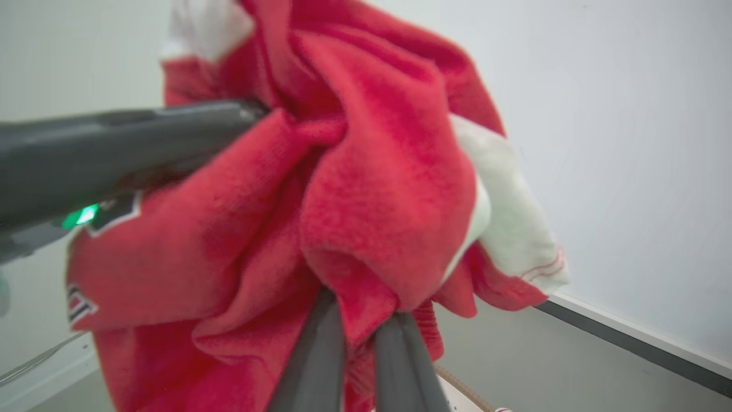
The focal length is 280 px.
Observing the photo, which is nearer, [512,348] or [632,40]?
[632,40]

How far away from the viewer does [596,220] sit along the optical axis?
52.7 centimetres

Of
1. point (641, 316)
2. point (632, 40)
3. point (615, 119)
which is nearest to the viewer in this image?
point (632, 40)

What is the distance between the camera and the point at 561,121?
49.6 centimetres

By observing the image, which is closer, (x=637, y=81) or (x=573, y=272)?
(x=637, y=81)

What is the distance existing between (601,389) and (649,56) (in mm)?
563

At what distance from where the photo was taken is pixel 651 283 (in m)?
0.505

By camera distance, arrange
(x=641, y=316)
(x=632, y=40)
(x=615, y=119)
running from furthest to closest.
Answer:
(x=641, y=316) > (x=615, y=119) > (x=632, y=40)

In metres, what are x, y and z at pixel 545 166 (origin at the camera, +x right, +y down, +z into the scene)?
(0.361, -0.123, 0.549)

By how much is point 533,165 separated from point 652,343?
1.457 feet

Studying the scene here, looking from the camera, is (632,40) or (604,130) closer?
(632,40)

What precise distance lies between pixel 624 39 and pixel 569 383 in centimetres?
58.8

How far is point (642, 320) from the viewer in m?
0.538

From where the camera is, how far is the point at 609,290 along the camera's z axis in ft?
1.853

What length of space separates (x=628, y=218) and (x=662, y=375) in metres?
0.314

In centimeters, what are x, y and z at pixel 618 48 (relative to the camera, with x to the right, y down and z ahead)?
(38.4, -27.1, 39.8)

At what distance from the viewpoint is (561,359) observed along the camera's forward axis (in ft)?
1.823

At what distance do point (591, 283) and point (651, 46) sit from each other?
443mm

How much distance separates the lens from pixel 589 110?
1.507 ft

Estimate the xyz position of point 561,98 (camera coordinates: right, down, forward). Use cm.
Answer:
(34.7, -22.8, 47.9)

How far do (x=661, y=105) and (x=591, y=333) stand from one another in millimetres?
470

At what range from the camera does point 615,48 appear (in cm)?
40.0

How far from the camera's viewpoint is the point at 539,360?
55.7cm
